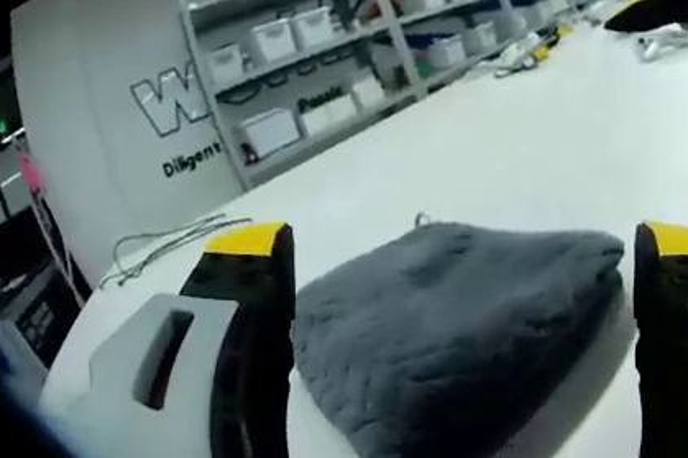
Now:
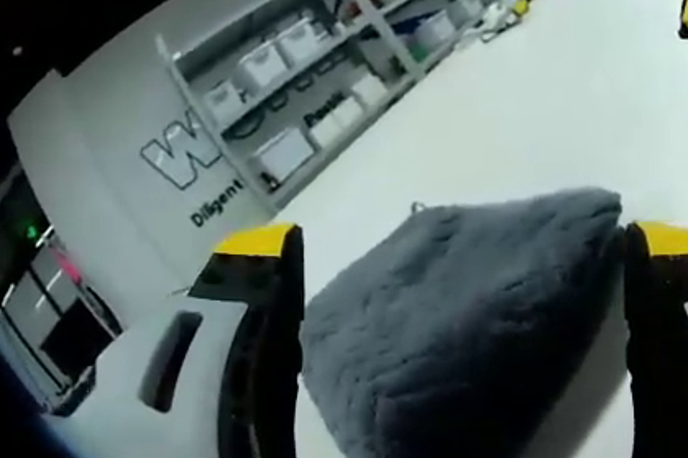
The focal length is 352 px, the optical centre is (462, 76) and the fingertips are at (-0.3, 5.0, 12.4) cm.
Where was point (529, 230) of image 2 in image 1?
[546, 257]
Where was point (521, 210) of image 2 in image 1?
[536, 240]
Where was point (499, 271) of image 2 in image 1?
[518, 287]
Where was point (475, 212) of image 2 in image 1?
[489, 234]
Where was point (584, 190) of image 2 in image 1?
[594, 232]
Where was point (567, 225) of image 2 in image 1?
[580, 258]
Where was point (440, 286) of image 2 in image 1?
[458, 292]
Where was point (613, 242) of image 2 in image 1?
[615, 277]
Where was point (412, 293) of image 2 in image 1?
[428, 293]
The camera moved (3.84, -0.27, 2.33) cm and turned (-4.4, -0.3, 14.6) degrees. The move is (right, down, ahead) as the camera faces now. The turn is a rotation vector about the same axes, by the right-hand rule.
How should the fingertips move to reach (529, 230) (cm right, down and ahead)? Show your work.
In image 1: (546, 257)
Lens distortion: too large to triangulate
Depth by eye: about 16.3 cm
Right of the camera: about 3.4 cm
Down from the camera: about 7.8 cm
From the fingertips = (right, down, depth) - fingertips = (3.4, 7.8, 16.3) - (-0.3, 5.0, 12.4) = (3.7, 2.8, 3.9) cm
Between the fingers? no
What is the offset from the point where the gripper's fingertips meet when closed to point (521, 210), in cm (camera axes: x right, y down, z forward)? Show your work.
In image 1: (536, 240)
Lens distortion: too large to triangulate
Depth by eye: about 18.6 cm
Right of the camera: about 3.3 cm
Down from the camera: about 7.6 cm
From the fingertips = (right, down, depth) - fingertips = (3.3, 7.6, 18.6) - (-0.3, 5.0, 12.4) = (3.6, 2.6, 6.2) cm
Between the fingers? no
